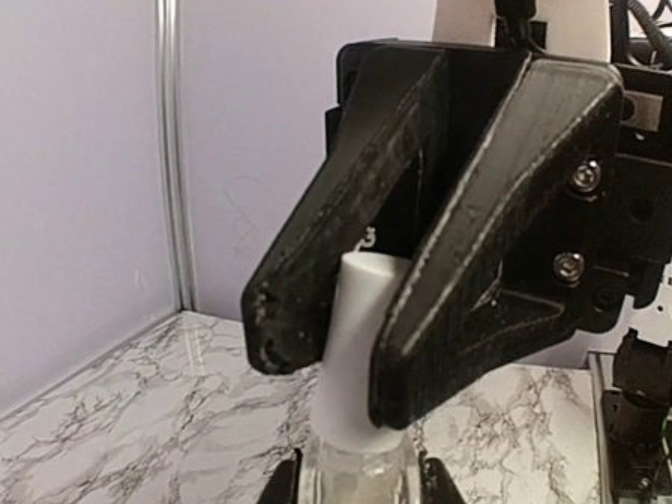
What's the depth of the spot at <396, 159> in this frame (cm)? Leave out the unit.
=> 9.3
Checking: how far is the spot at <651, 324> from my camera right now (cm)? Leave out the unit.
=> 43.3
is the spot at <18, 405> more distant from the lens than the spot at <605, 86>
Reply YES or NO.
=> YES
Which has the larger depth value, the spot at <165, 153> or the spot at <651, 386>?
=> spot at <165, 153>
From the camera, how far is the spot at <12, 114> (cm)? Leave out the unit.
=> 57.5
